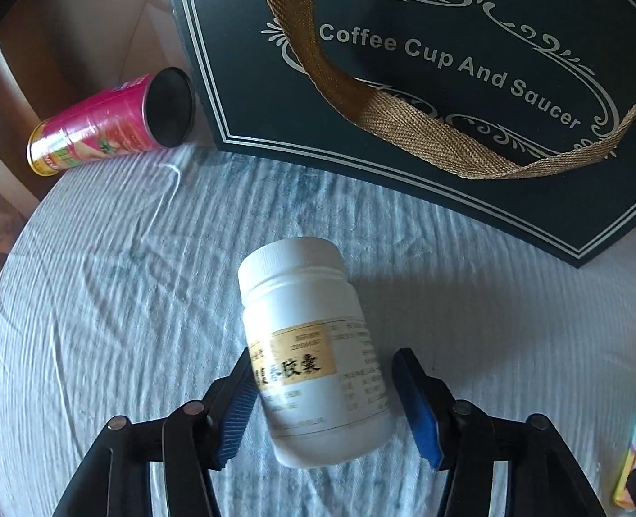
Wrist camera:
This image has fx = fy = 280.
What is the depth value of the spot at pixel (114,312)? Answer in centimetres. Tell me briefly. About 13.2 cm from the camera.
What is the depth value of the white pill bottle @ (310,351)? Answer in centimetres. Tell me briefly. About 8.2 cm from the camera.
What is the depth value of the pale blue sheet @ (109,297)? Answer in centimetres. Tell me briefly. About 13.7 cm from the camera.
What is the depth value of the spot at pixel (348,300)? Answer in centimetres. Tell me briefly. About 9.6 cm from the camera.
